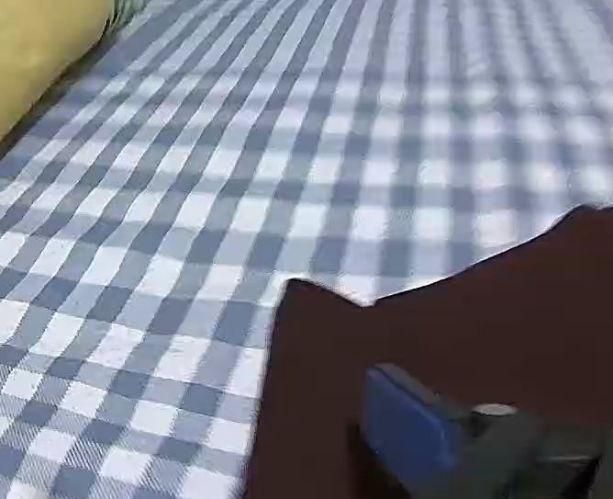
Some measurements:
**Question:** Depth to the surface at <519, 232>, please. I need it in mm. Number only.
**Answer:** 320

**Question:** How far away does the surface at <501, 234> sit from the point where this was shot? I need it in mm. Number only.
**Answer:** 319

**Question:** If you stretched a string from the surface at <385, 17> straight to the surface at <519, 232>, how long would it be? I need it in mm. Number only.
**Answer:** 335

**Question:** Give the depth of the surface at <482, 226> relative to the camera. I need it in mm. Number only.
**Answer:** 326

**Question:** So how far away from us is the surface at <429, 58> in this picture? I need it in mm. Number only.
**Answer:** 501

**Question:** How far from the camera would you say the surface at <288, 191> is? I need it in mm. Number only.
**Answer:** 365

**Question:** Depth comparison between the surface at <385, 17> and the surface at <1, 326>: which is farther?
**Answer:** surface at <385, 17>

